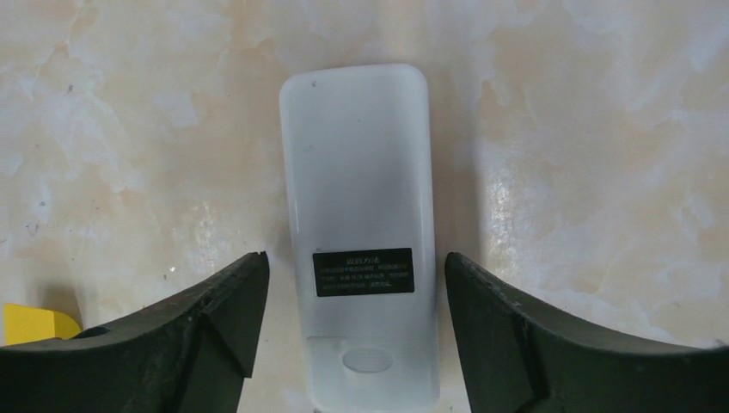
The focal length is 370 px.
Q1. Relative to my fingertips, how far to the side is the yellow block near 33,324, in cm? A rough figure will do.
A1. left by 14

